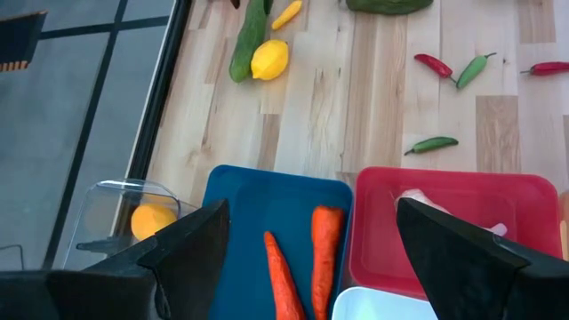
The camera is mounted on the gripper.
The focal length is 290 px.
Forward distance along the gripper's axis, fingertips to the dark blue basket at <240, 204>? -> 281 mm
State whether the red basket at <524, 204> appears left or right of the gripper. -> right
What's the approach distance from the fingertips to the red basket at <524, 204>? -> 180 mm
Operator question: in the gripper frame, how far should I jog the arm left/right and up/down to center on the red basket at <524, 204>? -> right by 247 mm and down by 93 mm
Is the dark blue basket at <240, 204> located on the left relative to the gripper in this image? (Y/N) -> Y
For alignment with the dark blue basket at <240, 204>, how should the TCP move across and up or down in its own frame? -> left by 80 mm and down by 147 mm
